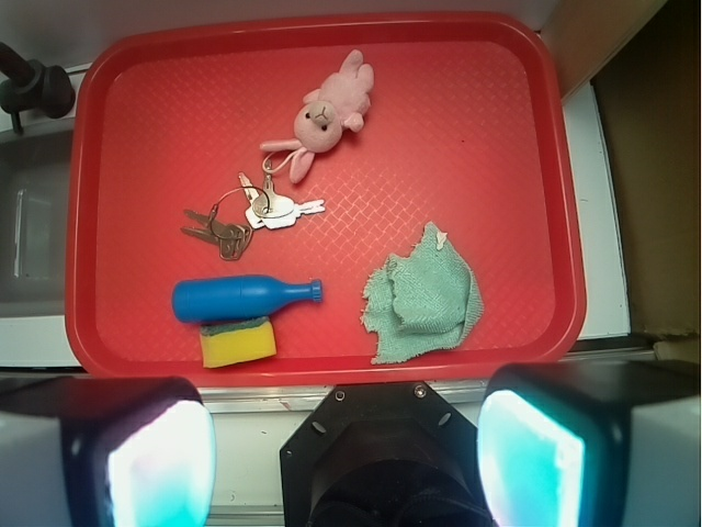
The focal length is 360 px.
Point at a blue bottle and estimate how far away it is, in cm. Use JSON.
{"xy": [227, 299], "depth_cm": 28.1}
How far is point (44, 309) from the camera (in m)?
0.31
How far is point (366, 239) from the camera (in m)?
0.30
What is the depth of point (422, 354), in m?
0.29
